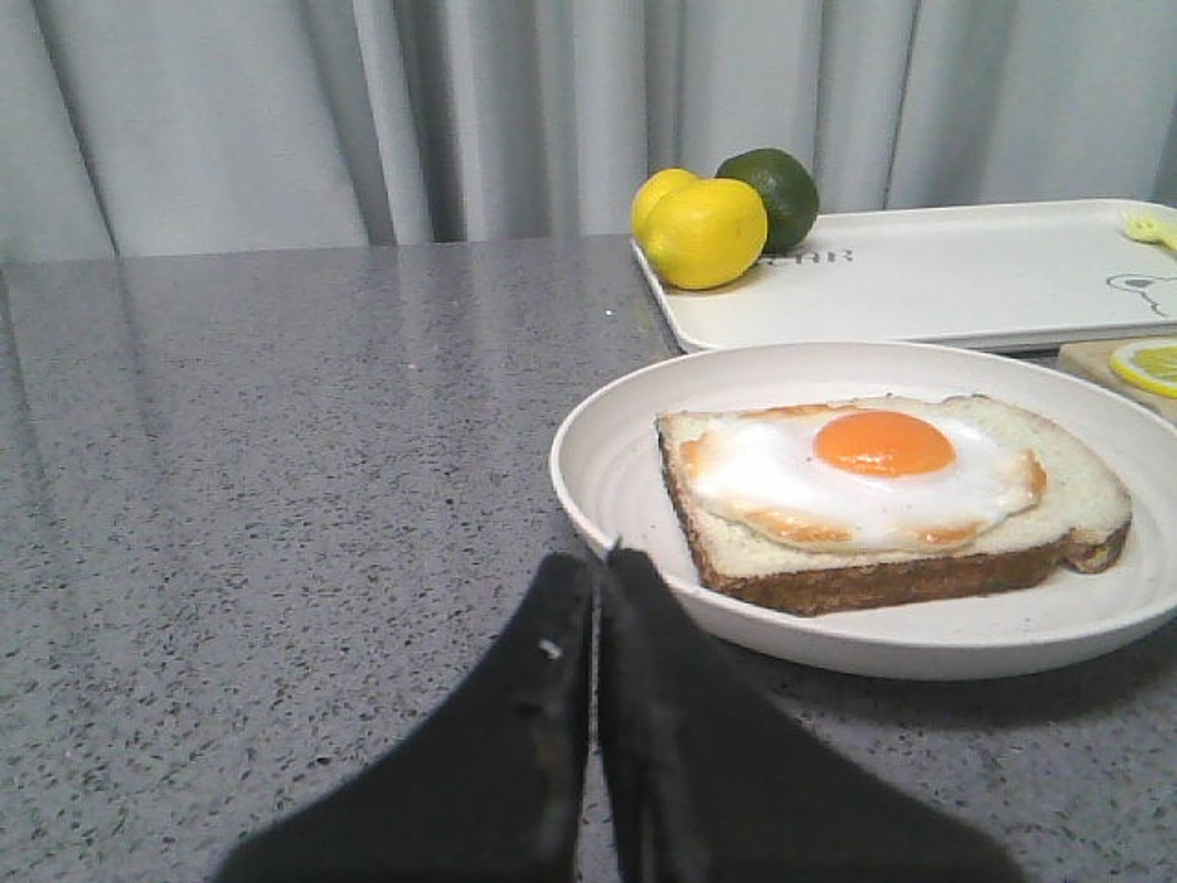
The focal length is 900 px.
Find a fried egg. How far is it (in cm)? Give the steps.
Position in the image: (867, 471)
Edge pixels: (688, 478), (1045, 478)
Size in pixels = 1045 - 688 = 357 px
Real size ≈ 10.8 cm
Depth = focal length × real size / size in pixels = 900 × 10.8 / 357 = 27.2 cm
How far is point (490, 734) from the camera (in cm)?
7.5
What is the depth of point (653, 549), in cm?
28.2
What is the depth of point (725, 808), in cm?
6.2
